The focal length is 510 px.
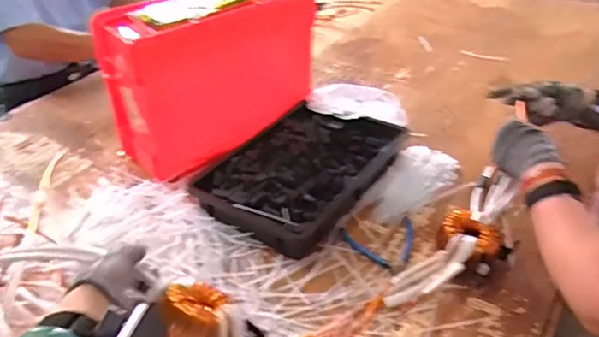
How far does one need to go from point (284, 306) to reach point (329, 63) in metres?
0.891

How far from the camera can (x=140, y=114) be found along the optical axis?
2.912 ft

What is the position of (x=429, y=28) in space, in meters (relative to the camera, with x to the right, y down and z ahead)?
(0.385, -0.416, 1.579)

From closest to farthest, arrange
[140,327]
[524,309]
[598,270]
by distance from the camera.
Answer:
[140,327] < [598,270] < [524,309]

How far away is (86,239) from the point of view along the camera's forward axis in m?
0.812

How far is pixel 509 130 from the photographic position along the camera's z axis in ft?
2.701

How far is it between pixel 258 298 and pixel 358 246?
190mm

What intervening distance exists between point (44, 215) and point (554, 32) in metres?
1.406

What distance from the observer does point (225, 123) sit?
0.984 meters

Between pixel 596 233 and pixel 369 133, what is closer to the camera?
pixel 596 233

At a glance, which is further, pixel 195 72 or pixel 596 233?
pixel 195 72

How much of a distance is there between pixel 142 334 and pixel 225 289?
35.3 centimetres

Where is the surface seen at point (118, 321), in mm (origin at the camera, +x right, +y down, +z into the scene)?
(-140, 118, 385)

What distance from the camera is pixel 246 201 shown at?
0.832 m

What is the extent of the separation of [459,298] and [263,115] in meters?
0.505

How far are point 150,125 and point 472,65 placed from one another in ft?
2.939

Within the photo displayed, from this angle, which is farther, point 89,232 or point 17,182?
point 17,182

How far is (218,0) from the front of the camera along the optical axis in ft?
3.020

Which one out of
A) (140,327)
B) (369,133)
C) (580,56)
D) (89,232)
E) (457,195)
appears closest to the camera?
(140,327)

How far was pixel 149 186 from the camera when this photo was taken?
0.941 m

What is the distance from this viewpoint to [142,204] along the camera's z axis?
898 mm

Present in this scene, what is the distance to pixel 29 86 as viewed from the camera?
138.2 cm

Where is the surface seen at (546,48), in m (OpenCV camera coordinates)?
(0.661, -0.323, 1.452)
